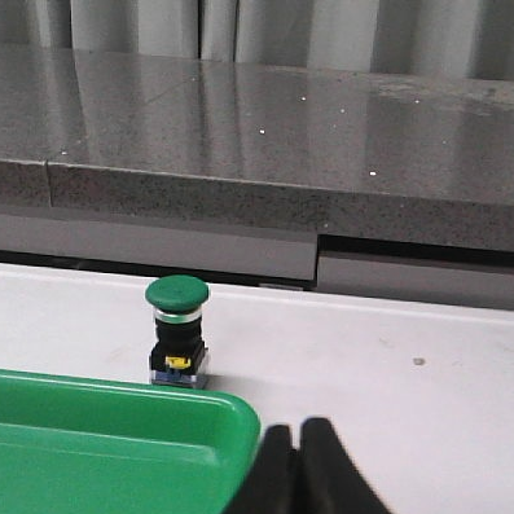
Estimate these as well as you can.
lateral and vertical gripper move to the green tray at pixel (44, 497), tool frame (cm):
left by 13.3, then down by 14.5
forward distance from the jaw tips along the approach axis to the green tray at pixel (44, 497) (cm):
17.7
